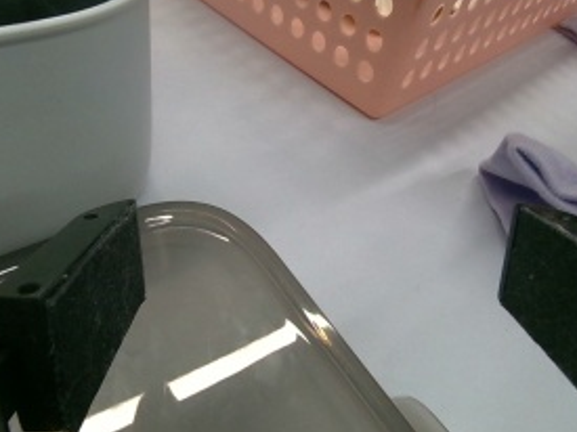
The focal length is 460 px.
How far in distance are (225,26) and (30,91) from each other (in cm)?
18.0

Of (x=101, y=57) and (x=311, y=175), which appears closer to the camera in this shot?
(x=101, y=57)

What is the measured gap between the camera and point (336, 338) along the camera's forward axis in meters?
0.14

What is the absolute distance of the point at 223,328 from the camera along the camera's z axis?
13.9cm

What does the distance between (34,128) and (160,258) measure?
0.06 meters

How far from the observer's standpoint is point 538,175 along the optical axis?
0.598 feet

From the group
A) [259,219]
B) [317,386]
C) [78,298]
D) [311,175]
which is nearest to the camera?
[78,298]

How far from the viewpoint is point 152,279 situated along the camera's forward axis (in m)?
0.15

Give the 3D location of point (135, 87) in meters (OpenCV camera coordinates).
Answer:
(-0.044, -0.037, 0.129)

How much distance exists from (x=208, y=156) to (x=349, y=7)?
9.0cm

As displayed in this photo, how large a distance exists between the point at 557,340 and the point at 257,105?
168mm

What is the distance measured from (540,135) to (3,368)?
253 mm

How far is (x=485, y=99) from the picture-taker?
254mm

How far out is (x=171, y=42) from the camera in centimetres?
24.5

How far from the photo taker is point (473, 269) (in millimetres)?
174

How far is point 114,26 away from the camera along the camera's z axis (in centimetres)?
10.9

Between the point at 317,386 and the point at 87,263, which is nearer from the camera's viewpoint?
the point at 87,263

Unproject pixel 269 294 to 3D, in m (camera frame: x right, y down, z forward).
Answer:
(-0.006, 0.026, 0.149)

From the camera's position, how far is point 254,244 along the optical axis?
0.529 feet

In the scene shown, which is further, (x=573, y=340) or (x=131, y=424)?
(x=131, y=424)

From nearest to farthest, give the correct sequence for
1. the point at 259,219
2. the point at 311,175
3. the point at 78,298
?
the point at 78,298
the point at 259,219
the point at 311,175

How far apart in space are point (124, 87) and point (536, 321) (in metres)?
0.12

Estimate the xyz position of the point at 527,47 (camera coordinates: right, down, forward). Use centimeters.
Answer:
(15.7, -11.1, 30.3)
